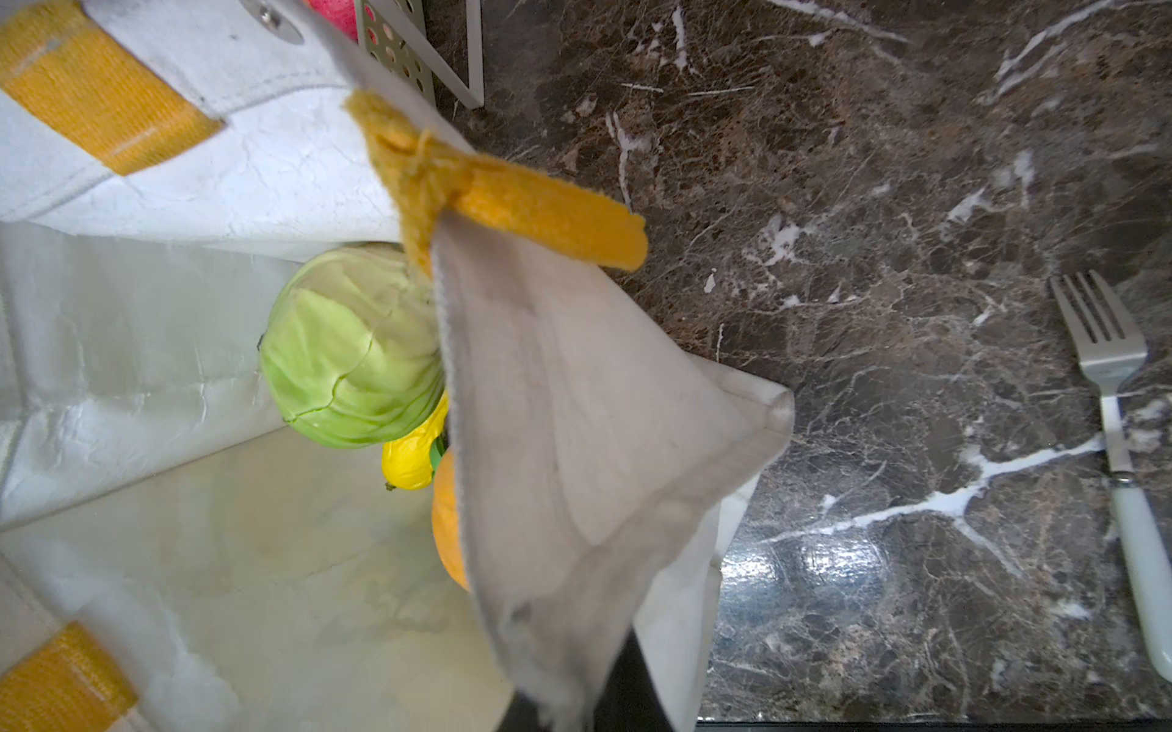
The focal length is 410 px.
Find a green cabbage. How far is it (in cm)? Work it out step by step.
Position in the image: (351, 367)
Edge pixels: (338, 249), (361, 446)
Size in pixels = √((361 - 338)² + (446 - 249)²) = 198 px
True size ≈ 8.7 cm
Depth = focal length · true size / size in pixels = 410 · 8.7 / 198 = 18.0 cm
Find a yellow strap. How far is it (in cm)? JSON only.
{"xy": [140, 135], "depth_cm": 10.2}
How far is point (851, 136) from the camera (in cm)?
23.9
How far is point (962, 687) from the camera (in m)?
0.22
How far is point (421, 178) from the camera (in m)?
0.06
